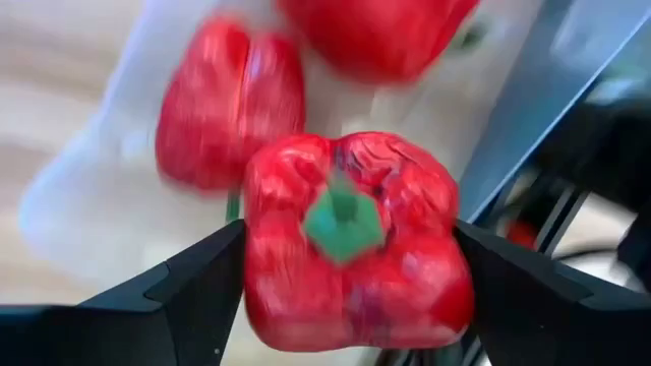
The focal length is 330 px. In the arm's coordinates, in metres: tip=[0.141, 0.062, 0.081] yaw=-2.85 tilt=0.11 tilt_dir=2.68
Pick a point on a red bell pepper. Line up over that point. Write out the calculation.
Red bell pepper: at (355, 244)
Where the gripper would land: (354, 239)
Gap right in the picture ≈ -0.004 m
Gap up in the picture ≈ 0.012 m
Picture right, in the arm's axes = (cos(yaw), sin(yaw)) = (cos(-2.85), sin(-2.85)) = (-0.958, -0.287)
Picture up, in the arm's axes = (-sin(yaw), cos(yaw)) = (0.287, -0.958)
Move = gap right × picture right + gap up × picture up = -0.004 × (-0.958, -0.287) + 0.012 × (0.287, -0.958) = (0.007, -0.010) m
Goal = tip + move = (0.141, 0.062) + (0.007, -0.010) = (0.148, 0.052) m
Distance to move = √(0.007² + (-0.010)²) = 0.012 m
Lined up before the move (within 0.02 m)? 0.012 < 0.02, so yes
